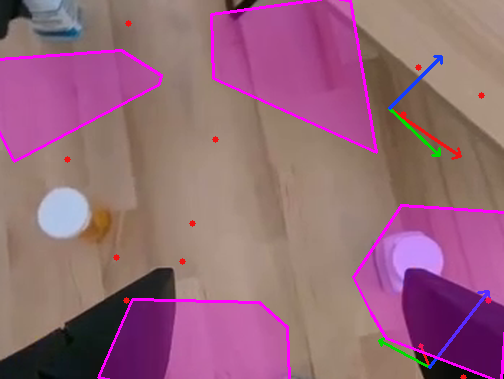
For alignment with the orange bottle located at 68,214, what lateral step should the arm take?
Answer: 16.7 centimetres to the left
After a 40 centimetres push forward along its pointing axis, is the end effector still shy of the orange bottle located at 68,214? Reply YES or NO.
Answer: NO
